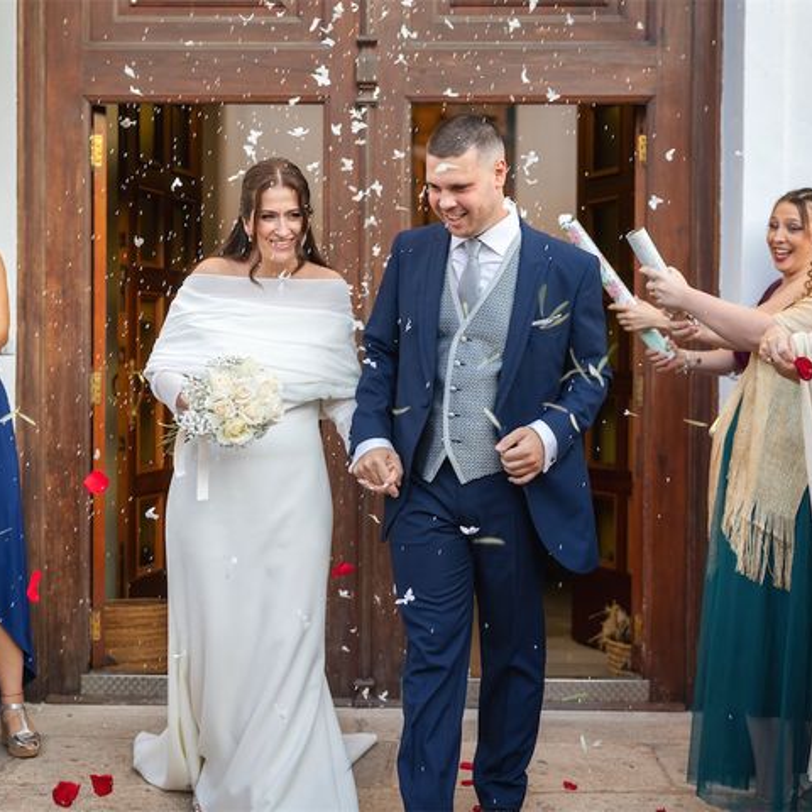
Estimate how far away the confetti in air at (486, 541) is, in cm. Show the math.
Endpoints: (471, 541), (505, 541)
Real size ~ 9.2 cm
Apparent size = 505 - 471 = 34 px
Focal length ~ 1480 px
Distance = focal length * real size / apparent size = 1480 * 9.2 / 34 = 400.5 cm
